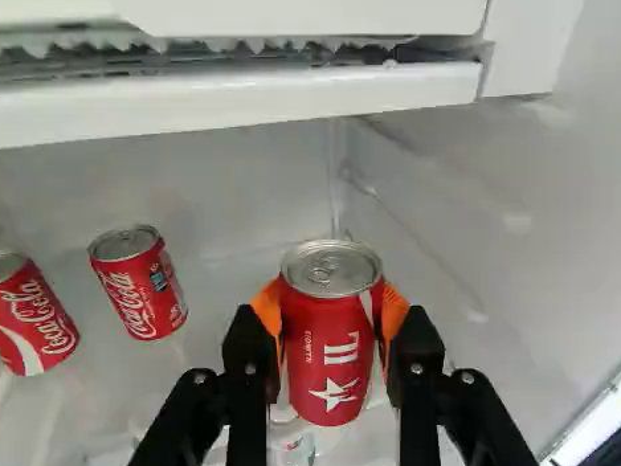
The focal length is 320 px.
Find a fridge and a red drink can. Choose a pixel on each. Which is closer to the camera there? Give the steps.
Fridge: at (359, 82), depth ≈ 12.1 cm
Red drink can: at (333, 276), depth ≈ 17.1 cm
Depths: 12.1 < 17.1
Answer: fridge
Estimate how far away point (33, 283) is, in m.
0.256
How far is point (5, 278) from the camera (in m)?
0.237
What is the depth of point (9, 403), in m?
0.269
